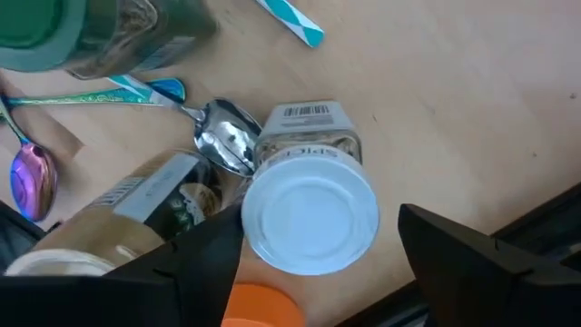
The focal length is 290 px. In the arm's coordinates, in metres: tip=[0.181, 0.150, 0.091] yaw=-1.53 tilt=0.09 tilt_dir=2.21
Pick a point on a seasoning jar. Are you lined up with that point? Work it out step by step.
Seasoning jar: pixel (310, 203)
Spot straight below the gripper: (320, 214)
Error right in the image ≈ -0.004 m
Error up in the image ≈ 0.012 m
Image right, in the arm's axes = (cos(yaw), sin(yaw)) = (cos(-1.53), sin(-1.53)) = (0.041, -0.999)
Image up, in the arm's axes = (-sin(yaw), cos(yaw)) = (0.999, 0.041)
Move = error right * image right + error up * image up = -0.004 * (0.041, -0.999) + 0.012 * (0.999, 0.041) = (0.012, 0.004) m
Goal = tip + move = (0.181, 0.150) + (0.012, 0.004) = (0.193, 0.154) m
Length of the move = sqrt(0.012^2 + 0.004^2) = 0.013 m
Lined up (within 0.02 m)? 0.013 < 0.02, so yes
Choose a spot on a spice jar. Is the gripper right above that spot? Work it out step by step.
Spice jar: pixel (162, 200)
Spot straight below the gripper: (320, 214)
Error right in the image ≈ -0.075 m
Error up in the image ≈ -0.011 m (as if seen from straight overhead; perspective puts the point's pixel above the landing spot)
Image right, in the arm's axes = (cos(yaw), sin(yaw)) = (cos(-1.53), sin(-1.53)) = (0.041, -0.999)
Image up, in the arm's axes = (-sin(yaw), cos(yaw)) = (0.999, 0.041)
Move = error right * image right + error up * image up = -0.075 * (0.041, -0.999) + (-0.011) * (0.999, 0.041) = (-0.014, 0.074) m
Goal = tip + move = (0.181, 0.150) + (-0.014, 0.074) = (0.167, 0.224) m
Length of the move = sqrt((-0.014)^2 + 0.074^2) = 0.075 m
Lined up (within 0.02 m)? 0.075 >= 0.02, so no
